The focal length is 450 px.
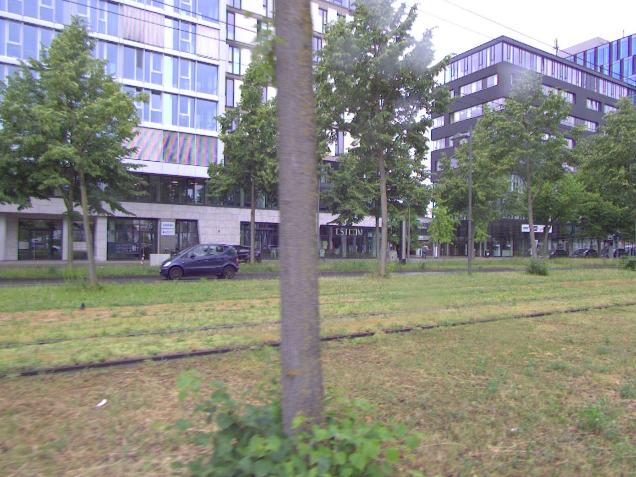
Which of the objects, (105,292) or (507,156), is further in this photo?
(507,156)

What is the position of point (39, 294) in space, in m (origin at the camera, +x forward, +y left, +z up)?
(9.87, 6.24, -1.21)

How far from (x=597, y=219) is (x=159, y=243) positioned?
41957 millimetres

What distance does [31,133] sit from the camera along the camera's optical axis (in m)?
19.0

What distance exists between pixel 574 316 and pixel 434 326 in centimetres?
323

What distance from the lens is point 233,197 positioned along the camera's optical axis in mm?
45517

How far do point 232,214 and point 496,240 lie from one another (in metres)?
38.1

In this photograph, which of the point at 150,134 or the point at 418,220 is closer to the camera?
the point at 150,134

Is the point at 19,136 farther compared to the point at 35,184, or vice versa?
the point at 35,184

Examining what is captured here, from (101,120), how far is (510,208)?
107 ft

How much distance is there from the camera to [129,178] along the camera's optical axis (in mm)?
23403

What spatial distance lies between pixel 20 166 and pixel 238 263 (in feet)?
35.9

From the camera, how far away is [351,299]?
10.4 meters

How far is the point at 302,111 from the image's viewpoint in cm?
242

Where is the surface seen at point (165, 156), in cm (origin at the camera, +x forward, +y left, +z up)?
(3526, 1207, 620)

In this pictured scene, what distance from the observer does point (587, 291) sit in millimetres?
12756

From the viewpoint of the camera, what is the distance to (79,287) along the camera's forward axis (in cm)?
1171

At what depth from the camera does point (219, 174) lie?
2695 centimetres

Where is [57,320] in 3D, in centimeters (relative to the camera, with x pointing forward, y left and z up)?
(700, 414, -125)

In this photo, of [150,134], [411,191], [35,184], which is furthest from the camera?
[150,134]

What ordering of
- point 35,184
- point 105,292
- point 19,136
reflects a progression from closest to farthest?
1. point 105,292
2. point 19,136
3. point 35,184

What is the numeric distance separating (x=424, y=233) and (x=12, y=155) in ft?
186

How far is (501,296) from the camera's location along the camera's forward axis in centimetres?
1145
